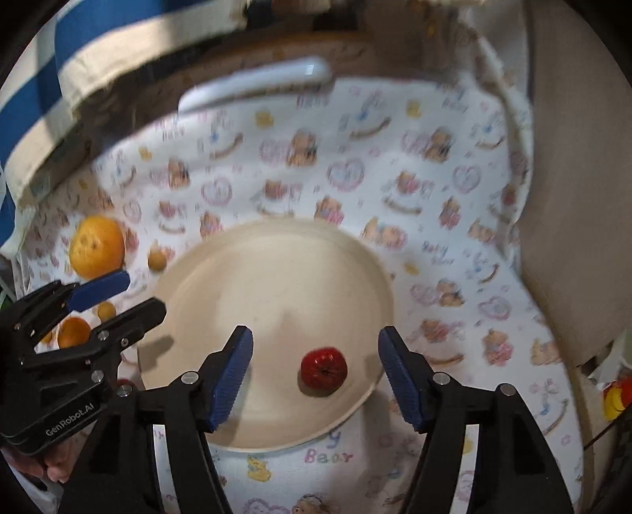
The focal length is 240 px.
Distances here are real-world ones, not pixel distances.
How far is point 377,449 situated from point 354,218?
0.678 ft

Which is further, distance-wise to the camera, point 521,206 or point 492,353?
point 521,206

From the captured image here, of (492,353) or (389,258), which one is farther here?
(389,258)

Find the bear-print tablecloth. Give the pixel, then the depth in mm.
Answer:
(435,178), 209 mm

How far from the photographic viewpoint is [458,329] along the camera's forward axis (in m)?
0.166

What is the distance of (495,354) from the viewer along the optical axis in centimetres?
14.3

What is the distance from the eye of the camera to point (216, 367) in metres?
0.079

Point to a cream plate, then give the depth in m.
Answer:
[277,277], 0.202 m

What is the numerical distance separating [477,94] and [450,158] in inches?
3.05

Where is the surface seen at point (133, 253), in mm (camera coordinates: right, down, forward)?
(-248, -18, 261)

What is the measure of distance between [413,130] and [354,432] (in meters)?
0.241

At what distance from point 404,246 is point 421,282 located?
0.044 meters

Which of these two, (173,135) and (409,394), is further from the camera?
(173,135)

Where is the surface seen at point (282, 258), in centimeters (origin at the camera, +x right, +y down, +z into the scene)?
(-3.0, -0.7, 21.4)

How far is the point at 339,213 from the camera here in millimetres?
243

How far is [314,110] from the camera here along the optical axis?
6.74 inches

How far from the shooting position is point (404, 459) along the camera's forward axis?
4.16 inches

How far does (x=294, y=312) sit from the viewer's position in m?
0.179

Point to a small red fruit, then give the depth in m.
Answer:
(324, 370), 0.130 m

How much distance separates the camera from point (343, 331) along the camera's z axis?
0.163 meters
